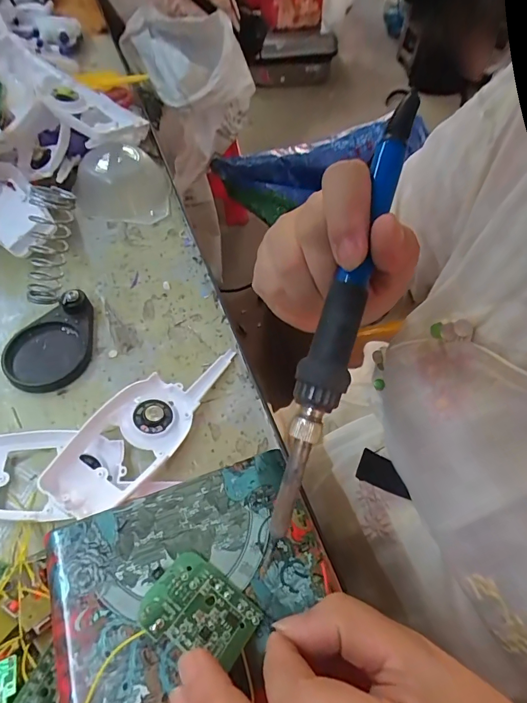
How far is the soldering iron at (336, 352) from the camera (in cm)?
18.0
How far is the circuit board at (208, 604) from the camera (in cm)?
16.5
